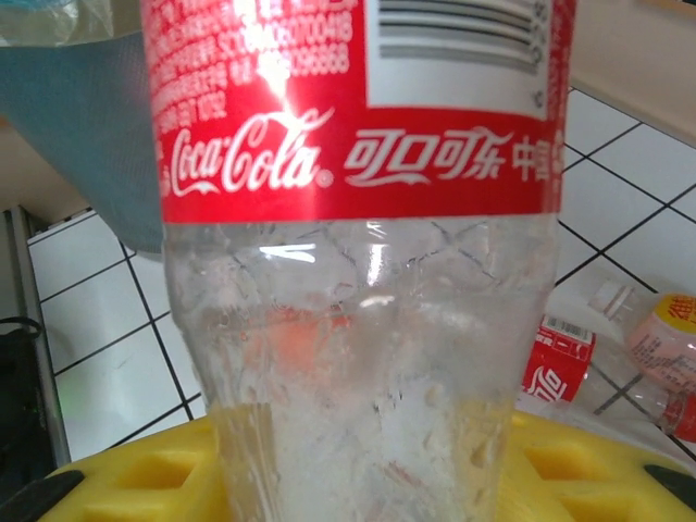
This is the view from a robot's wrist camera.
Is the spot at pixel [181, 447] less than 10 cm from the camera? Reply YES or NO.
YES
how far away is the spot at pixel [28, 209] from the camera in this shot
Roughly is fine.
57 cm
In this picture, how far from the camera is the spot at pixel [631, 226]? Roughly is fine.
43 cm
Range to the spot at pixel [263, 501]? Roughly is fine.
6 cm
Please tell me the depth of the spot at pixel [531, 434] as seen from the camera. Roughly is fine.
7 cm
